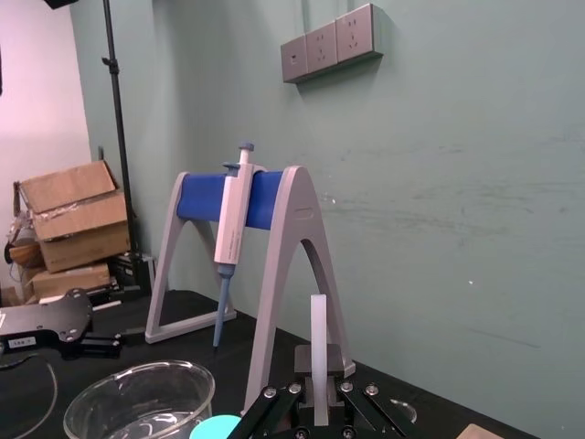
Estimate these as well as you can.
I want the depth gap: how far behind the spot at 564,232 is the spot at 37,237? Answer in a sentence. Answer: Seen from the camera, the spot at 37,237 lies further off than the spot at 564,232 by about 100.7 cm.
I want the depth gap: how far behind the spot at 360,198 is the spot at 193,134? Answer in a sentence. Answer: Seen from the camera, the spot at 193,134 lies further off than the spot at 360,198 by about 49.6 cm.
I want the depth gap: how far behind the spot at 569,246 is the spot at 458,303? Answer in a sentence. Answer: Seen from the camera, the spot at 458,303 lies further off than the spot at 569,246 by about 13.5 cm.
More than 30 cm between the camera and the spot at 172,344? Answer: yes
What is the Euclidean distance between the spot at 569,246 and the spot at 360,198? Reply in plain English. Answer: Straight-line distance, the spot at 569,246 to the spot at 360,198: 38.1 cm.
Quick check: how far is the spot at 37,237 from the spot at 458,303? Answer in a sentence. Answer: The real-world distance between the spot at 37,237 and the spot at 458,303 is approximately 166.2 cm.
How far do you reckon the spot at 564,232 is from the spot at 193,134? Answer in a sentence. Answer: The distance from the spot at 564,232 to the spot at 193,134 is 112.6 cm.
